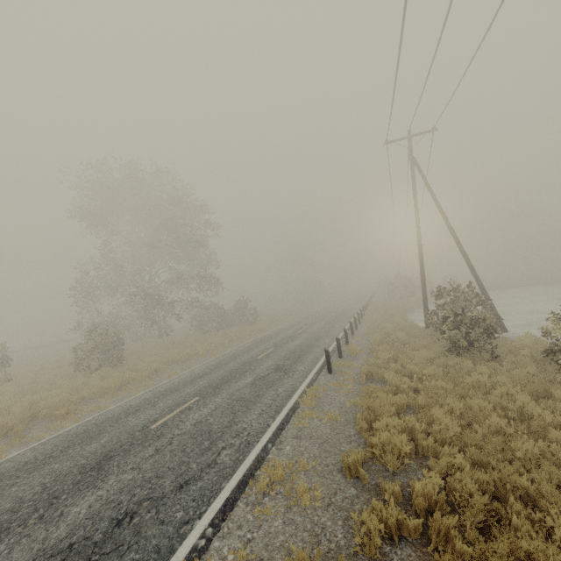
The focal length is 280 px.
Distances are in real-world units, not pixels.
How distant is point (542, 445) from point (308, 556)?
180 inches

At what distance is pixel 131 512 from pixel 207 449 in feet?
6.47

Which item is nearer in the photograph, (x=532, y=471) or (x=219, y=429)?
(x=532, y=471)

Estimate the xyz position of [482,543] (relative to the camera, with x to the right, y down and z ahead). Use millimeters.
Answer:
(2703, 3512, 3752)

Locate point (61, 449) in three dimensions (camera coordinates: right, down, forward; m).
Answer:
(-6.06, 4.68, 7.77)

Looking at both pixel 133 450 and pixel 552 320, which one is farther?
pixel 552 320

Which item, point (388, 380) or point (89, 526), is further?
point (388, 380)

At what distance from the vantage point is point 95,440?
796 centimetres

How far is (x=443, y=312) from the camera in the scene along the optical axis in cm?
1330

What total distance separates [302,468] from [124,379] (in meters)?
12.9

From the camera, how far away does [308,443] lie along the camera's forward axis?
680 cm

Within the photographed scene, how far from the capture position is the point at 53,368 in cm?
2131

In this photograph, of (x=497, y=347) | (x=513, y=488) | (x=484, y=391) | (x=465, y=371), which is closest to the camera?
(x=513, y=488)

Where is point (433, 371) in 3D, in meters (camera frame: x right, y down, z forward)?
(5.10, 3.02, 9.35)

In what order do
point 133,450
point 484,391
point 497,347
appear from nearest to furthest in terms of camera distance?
point 133,450 < point 484,391 < point 497,347

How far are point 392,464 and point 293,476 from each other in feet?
6.34

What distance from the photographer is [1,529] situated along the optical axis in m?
4.93

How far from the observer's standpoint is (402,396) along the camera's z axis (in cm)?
764

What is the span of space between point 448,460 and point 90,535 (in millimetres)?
6191

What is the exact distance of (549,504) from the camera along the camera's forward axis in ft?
13.3

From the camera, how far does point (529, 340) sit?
11.1 m
